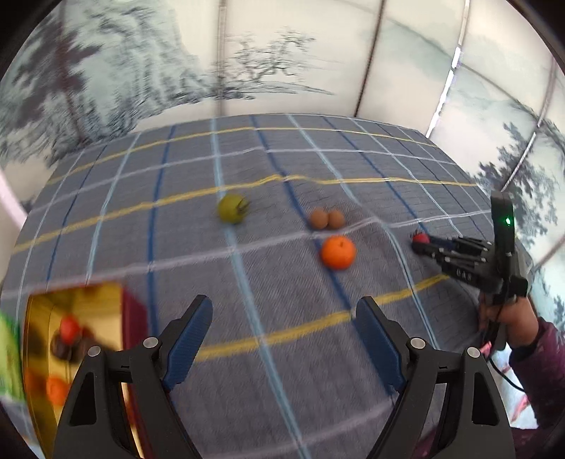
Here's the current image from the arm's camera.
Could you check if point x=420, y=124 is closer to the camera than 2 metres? Yes.
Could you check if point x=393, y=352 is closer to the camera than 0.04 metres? No.
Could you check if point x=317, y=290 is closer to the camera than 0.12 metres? No.
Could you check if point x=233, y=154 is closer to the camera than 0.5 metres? Yes.
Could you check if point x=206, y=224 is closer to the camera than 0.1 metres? No.
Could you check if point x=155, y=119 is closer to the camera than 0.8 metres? Yes.
